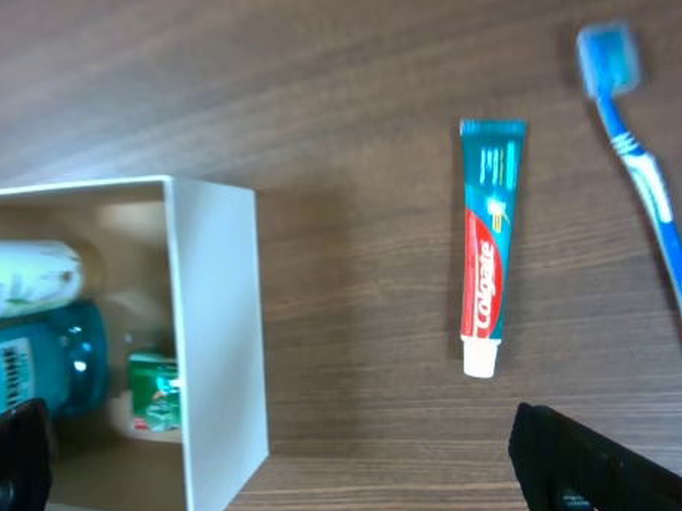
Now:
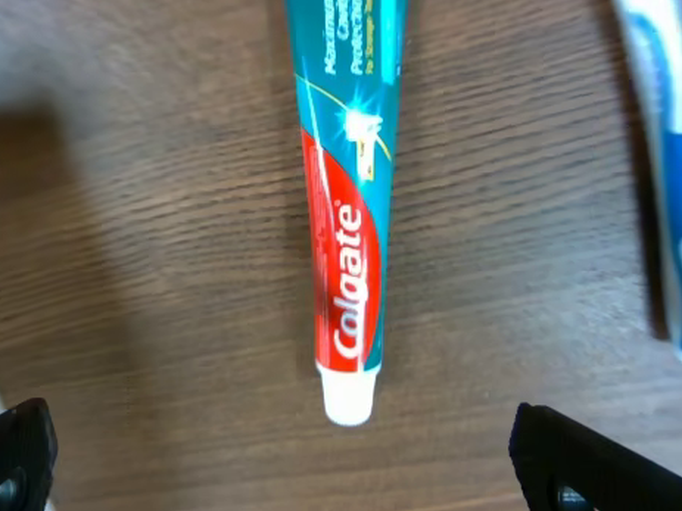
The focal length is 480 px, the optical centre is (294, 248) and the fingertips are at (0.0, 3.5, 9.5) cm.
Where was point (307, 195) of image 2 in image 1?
[464, 240]
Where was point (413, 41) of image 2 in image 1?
[523, 174]
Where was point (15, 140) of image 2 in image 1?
[318, 207]
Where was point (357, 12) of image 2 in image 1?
[496, 159]
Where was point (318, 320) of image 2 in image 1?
[465, 304]
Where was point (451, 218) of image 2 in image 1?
[544, 265]
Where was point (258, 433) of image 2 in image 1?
[417, 396]
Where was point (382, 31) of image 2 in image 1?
[507, 167]
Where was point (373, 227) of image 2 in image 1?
[499, 255]
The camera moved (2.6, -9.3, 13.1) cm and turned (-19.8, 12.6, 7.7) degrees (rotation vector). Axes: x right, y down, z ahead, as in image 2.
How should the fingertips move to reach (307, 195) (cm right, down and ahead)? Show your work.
In image 1: (464, 240)
Lens distortion: small
With the camera's turn undone = (464, 240) rotated by (19.8, -12.6, -7.7) degrees = (345, 54)
Parallax in y = 54 - 195 = -141 px
Pixels from centre = 54 - 248 = -194 px
Depth = (focal length · move down - pixels from centre · move ahead) / parallax = (480 · (-9.3) - (-194) · 13.1) / (-141) = (-4464 - (-2541.4)) / (-141) = -1922.6 / (-141) = 13.6 cm
Right of the camera = (x - centre x) · depth / focal length = (307 - 294) · 13.6 / 480 = 0.4 cm
Down from the camera = (y - centre y) · depth / focal length = (195 - 248) · 13.6 / 480 = -1.5 cm
From the fingertips = (right, down, depth) - fingertips = (0.4, -1.5, 13.6) - (0.0, 3.5, 9.5) = (0.4, -5.0, 4.1) cm
Would closing now pinch that exact spot? no
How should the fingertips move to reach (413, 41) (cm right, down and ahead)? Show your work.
In image 1: (523, 174)
Lens distortion: small
With the camera's turn undone = (523, 174) rotated by (19.8, -12.6, -7.7) degrees = (400, -26)
Parallax in y = -26 - 41 = -67 px
Pixels from centre = -26 - 248 = -274 px
Depth = (focal length · move down - pixels from centre · move ahead) / parallax = (480 · (-9.3) - (-274) · 13.1) / (-67) = (-4464 - (-3589.4)) / (-67) = -874.6 / (-67) = 13.1 cm
Right of the camera = (x - centre x) · depth / focal length = (413 - 294) · 13.1 / 480 = 3.2 cm
Down from the camera = (y - centre y) · depth / focal length = (41 - 248) · 13.1 / 480 = -5.6 cm
From the fingertips = (right, down, depth) - fingertips = (3.2, -5.6, 13.1) - (0.0, 3.5, 9.5) = (3.2, -9.1, 3.6) cm
Would closing now pinch that exact spot? no
